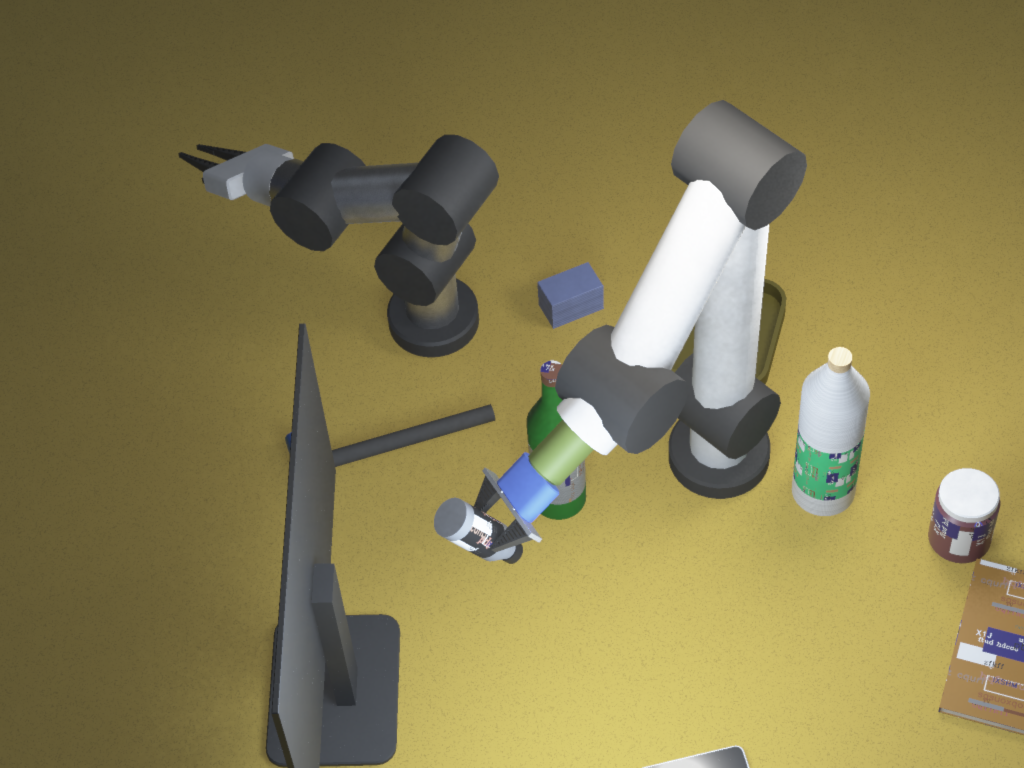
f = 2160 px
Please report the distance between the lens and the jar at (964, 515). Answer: 2.83 m
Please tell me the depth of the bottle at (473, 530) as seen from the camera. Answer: 2.58 m
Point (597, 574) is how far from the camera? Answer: 2.94 m
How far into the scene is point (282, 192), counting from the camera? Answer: 2.95 m
